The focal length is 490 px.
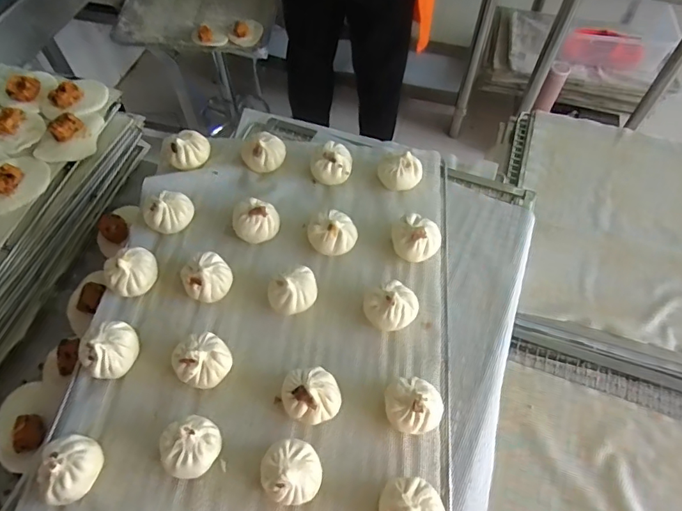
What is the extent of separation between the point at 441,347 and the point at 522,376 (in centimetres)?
13.7

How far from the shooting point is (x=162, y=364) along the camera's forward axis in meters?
0.518

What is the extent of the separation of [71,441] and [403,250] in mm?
384

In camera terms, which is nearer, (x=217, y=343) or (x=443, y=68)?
(x=217, y=343)

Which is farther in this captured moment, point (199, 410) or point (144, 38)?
point (144, 38)

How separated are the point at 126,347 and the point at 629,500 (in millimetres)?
560

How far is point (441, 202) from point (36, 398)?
58.8 centimetres

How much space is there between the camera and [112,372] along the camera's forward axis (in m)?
0.494

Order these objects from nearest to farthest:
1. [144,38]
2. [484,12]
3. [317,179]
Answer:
[317,179], [144,38], [484,12]

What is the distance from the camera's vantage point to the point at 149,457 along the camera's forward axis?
0.469 metres

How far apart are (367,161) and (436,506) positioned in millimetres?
428

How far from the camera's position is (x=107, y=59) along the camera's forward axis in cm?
192.5

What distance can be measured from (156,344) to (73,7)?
95.6 cm

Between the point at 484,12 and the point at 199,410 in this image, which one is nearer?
the point at 199,410

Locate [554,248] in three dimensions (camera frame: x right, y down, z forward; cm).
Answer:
(30.5, -1.1, 69.7)

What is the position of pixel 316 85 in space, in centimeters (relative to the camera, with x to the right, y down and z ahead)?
(-7.4, -51.4, 147.6)

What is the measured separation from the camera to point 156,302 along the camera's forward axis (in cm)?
55.8

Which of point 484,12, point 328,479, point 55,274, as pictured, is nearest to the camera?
point 328,479

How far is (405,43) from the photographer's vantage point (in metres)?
1.309

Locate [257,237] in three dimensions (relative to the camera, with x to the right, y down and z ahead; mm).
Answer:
(-99, -22, 577)

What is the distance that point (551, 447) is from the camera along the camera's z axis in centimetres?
55.4

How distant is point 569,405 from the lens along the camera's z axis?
0.578 meters

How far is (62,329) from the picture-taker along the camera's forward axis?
697mm
